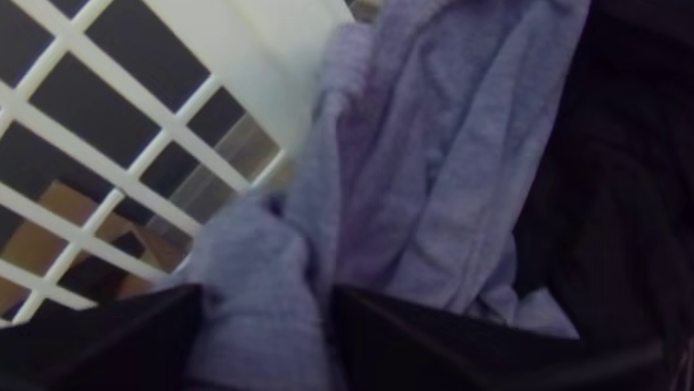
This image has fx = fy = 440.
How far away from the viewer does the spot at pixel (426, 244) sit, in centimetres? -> 11.8 centimetres.
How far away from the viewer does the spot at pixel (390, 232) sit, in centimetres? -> 12.2 centimetres.
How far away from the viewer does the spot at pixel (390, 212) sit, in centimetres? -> 12.2 centimetres.
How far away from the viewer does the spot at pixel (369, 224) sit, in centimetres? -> 12.1 centimetres.
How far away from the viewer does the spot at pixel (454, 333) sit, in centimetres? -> 6.9 centimetres.
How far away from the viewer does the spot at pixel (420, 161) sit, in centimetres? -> 12.6 centimetres.
